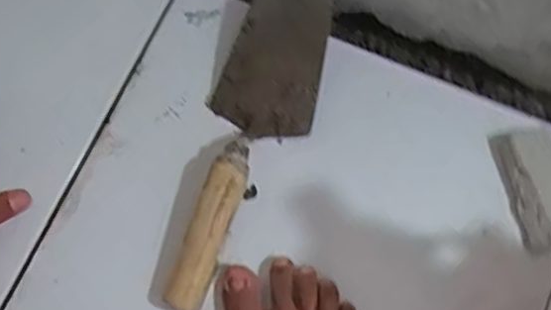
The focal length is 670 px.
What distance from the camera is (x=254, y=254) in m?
0.57

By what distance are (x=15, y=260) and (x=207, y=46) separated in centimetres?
25.0

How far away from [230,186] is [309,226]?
9.3cm

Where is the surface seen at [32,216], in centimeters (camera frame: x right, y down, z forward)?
(-20.5, 5.2, 55.4)

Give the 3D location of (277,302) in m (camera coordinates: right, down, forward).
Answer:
(0.002, 0.116, 0.528)

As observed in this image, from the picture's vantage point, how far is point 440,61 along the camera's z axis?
65.3 centimetres

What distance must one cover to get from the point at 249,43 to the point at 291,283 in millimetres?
207

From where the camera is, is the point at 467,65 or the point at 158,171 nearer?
the point at 158,171

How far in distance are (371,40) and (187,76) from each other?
0.19m

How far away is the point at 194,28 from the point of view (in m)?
0.61

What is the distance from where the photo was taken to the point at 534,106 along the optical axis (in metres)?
0.65

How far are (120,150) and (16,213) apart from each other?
10.2 centimetres

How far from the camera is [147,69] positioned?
605mm

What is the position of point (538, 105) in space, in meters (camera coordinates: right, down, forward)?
(0.253, -0.048, 0.653)

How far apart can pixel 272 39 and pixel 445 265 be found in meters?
0.24

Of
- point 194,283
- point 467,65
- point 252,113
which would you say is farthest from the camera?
point 467,65

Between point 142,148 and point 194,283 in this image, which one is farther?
point 142,148

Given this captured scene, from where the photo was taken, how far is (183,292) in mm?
520

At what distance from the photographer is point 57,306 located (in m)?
0.56

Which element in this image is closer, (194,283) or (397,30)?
(194,283)

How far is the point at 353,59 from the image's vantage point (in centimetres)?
57.4

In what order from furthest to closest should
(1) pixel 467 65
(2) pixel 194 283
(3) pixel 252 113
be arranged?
(1) pixel 467 65 → (3) pixel 252 113 → (2) pixel 194 283

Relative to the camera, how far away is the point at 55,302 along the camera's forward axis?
0.56m
